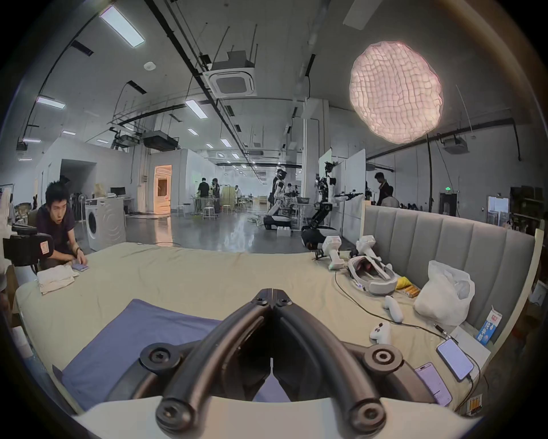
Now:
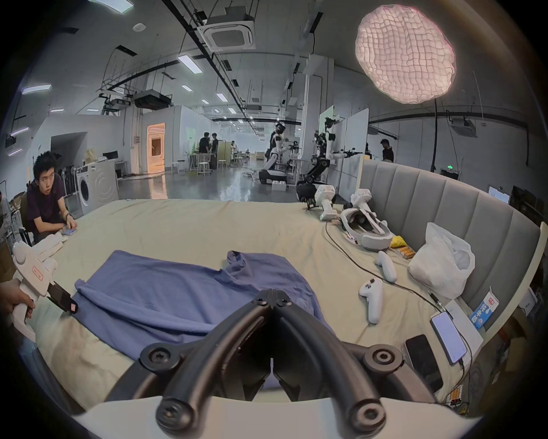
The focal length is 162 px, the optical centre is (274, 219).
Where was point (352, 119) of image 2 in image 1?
[350, 160]
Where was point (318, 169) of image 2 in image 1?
[321, 213]
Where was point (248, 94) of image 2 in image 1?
[250, 139]
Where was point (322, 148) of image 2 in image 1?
[324, 193]
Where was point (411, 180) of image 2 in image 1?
[411, 222]
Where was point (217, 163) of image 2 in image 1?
[222, 208]
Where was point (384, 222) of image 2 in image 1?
[389, 265]
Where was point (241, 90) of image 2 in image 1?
[244, 135]
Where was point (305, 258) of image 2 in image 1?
[319, 310]
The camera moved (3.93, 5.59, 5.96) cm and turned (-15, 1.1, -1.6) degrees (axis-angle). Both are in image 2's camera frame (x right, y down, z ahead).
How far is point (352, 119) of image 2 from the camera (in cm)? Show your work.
Match in image 1: (350, 160)
Lens distortion: too large to triangulate
Estimated depth ≈ 255.4 cm
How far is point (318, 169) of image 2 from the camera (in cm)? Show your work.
Match in image 1: (321, 213)
Lens distortion: small
Corrected for the turn = (321, 213) rotated by (15, -1.1, 1.6) degrees = (320, 171)
Shift in x = 320 - 318 = 2 px, too small to triangulate
Estimated depth ≈ 257.4 cm
